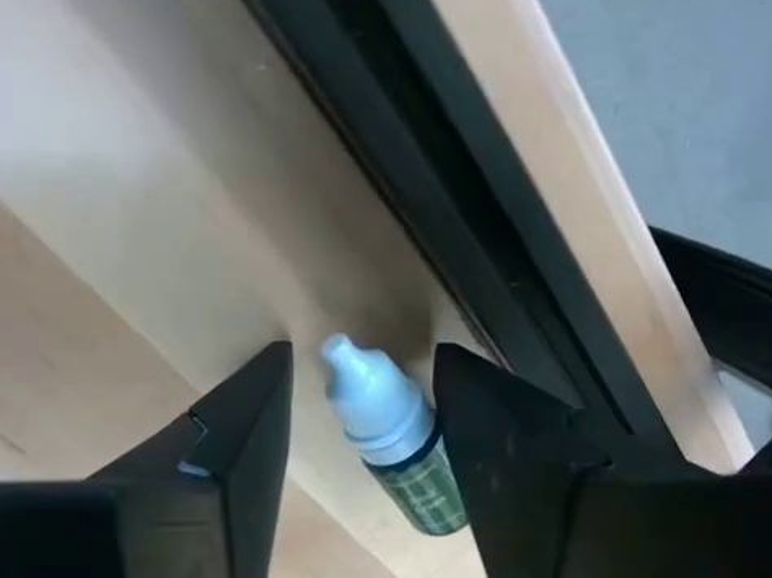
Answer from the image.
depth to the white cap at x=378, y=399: 10.1 centimeters.
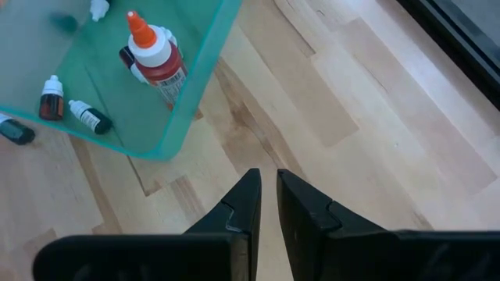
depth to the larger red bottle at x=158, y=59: 18.1 centimeters.
